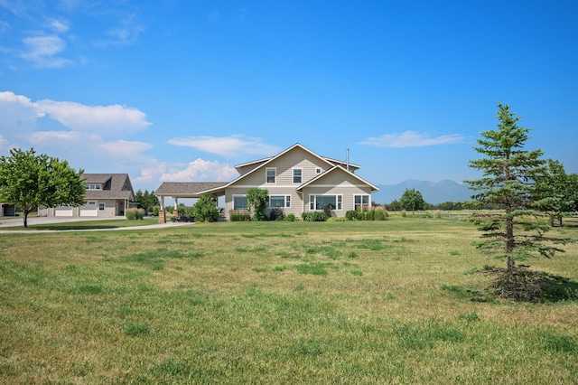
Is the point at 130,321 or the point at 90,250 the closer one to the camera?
the point at 130,321

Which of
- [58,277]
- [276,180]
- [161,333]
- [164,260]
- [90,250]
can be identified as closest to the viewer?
[161,333]

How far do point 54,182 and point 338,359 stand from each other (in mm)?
34447

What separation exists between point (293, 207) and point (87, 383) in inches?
1609

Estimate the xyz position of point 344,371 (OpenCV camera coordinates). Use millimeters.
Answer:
(656, 2116, 5020)

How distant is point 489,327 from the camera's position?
688 cm

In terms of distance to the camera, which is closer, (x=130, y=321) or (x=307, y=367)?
(x=307, y=367)

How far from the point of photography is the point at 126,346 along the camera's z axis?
228 inches

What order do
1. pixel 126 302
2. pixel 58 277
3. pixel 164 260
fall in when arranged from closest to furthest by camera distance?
1. pixel 126 302
2. pixel 58 277
3. pixel 164 260

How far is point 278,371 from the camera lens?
16.5ft

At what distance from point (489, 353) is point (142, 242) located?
1807cm

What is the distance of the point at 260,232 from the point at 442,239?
1143cm

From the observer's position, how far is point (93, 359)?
5328mm

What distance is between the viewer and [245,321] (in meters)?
7.05

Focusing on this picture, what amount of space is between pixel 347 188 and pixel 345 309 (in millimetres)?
37522

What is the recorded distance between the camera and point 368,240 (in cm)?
2194

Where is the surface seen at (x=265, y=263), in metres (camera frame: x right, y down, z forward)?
(-0.75, 2.30, 13.79)

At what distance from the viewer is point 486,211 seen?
955cm

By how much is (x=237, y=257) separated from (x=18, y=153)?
28.6 meters

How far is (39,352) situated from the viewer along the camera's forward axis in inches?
217

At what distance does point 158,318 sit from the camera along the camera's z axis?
7.17 m

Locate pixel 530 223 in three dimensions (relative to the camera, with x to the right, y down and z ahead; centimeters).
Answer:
(497, 64, 874)

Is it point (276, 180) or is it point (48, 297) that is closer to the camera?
point (48, 297)
